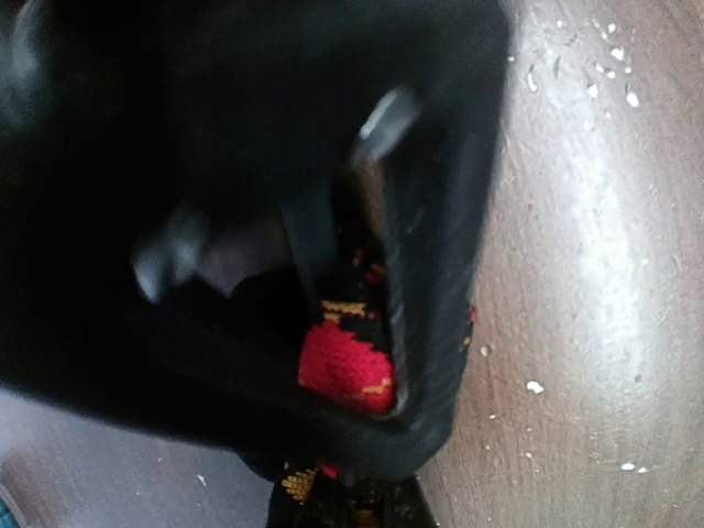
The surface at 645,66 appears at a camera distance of 7.6 cm.
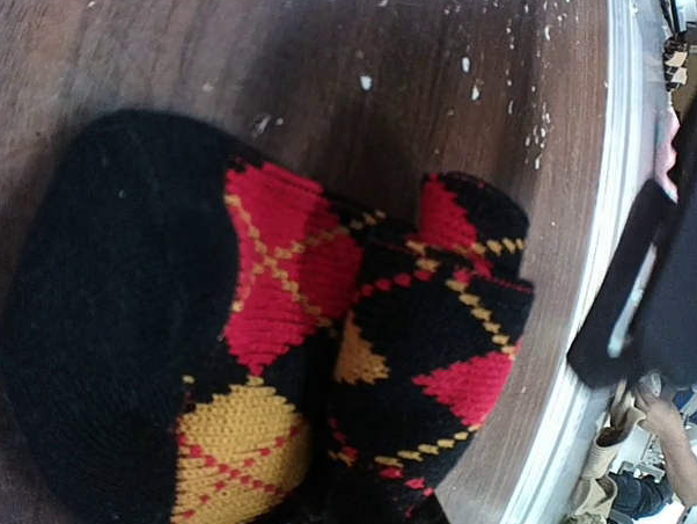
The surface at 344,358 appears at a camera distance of 6.9 cm.
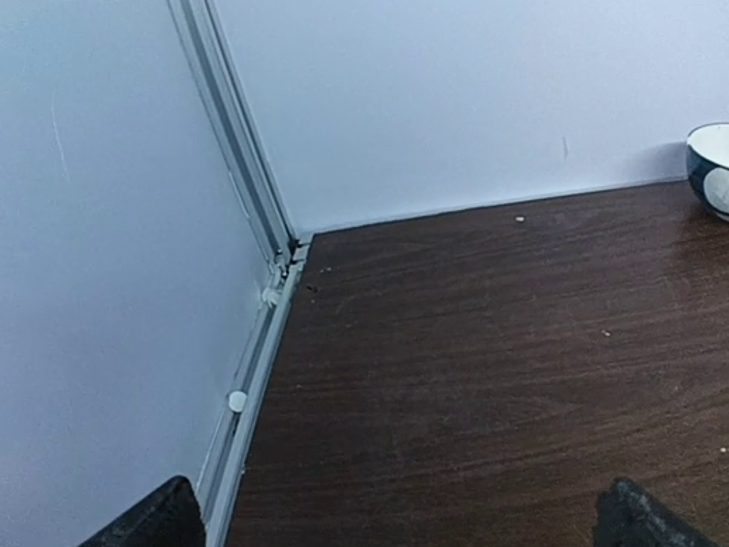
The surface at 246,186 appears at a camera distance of 45.6 cm.
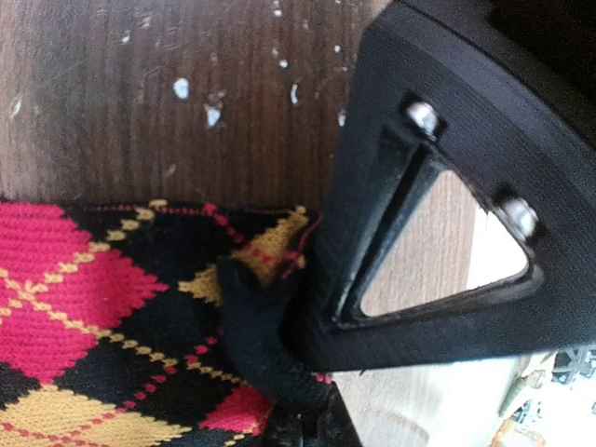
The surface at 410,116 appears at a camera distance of 4.5 cm.
